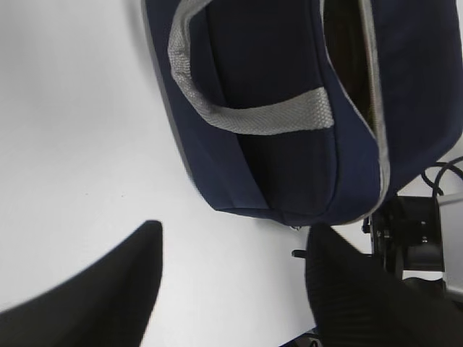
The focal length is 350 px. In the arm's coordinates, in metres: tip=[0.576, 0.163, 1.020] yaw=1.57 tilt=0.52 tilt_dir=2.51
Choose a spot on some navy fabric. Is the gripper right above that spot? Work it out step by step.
Navy fabric: at (417, 30)
Spot straight below the gripper: (154, 203)
Gap right in the image ≈ 0.129 m
Gap up in the image ≈ 0.115 m
Image right, in the arm's axes = (cos(yaw), sin(yaw)) = (cos(1.57), sin(1.57)) = (0.001, 1.000)
Image up, in the arm's axes = (-sin(yaw), cos(yaw)) = (-1.000, 0.001)
Move = gap right * image right + gap up * image up = 0.129 * (0.001, 1.000) + 0.115 * (-1.000, 0.001) = (-0.115, 0.129) m
Goal = tip + move = (0.576, 0.163) + (-0.115, 0.129) = (0.461, 0.292) m
Length of the move = sqrt((-0.115)^2 + 0.129^2) = 0.173 m
Lined up (within 0.02 m)? 0.173 >= 0.02, so no
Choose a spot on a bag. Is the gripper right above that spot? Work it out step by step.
Bag: at (312, 106)
Spot straight below the gripper: (154, 203)
Gap right in the image ≈ 0.044 m
Gap up in the image ≈ 0.059 m
Image right, in the arm's axes = (cos(yaw), sin(yaw)) = (cos(1.57), sin(1.57)) = (0.001, 1.000)
Image up, in the arm's axes = (-sin(yaw), cos(yaw)) = (-1.000, 0.001)
Move = gap right * image right + gap up * image up = 0.044 * (0.001, 1.000) + 0.059 * (-1.000, 0.001) = (-0.059, 0.044) m
Goal = tip + move = (0.576, 0.163) + (-0.059, 0.044) = (0.517, 0.207) m
Length of the move = sqrt((-0.059)^2 + 0.044^2) = 0.074 m
Lined up (within 0.02 m)? 0.074 >= 0.02, so no
